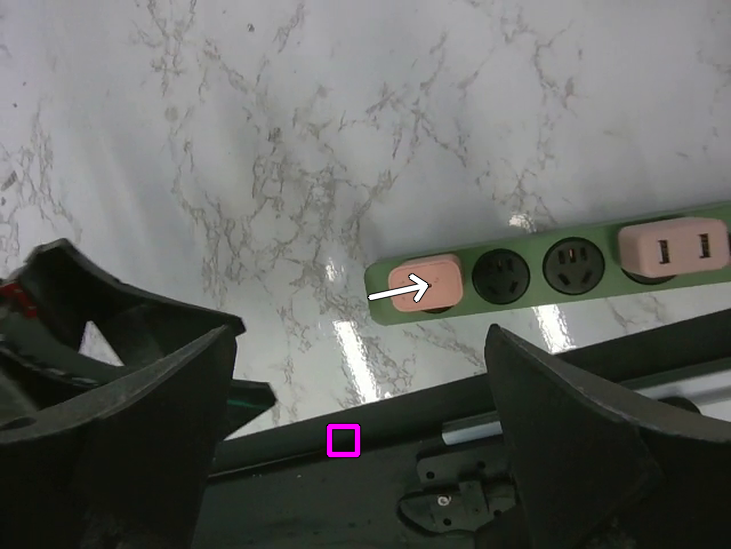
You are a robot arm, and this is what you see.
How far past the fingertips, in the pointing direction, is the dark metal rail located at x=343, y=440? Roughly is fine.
approximately 0.06m
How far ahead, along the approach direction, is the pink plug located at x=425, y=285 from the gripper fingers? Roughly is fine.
approximately 0.09m
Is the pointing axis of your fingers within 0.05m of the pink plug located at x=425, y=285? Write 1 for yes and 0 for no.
0
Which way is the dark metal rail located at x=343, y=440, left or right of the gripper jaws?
left
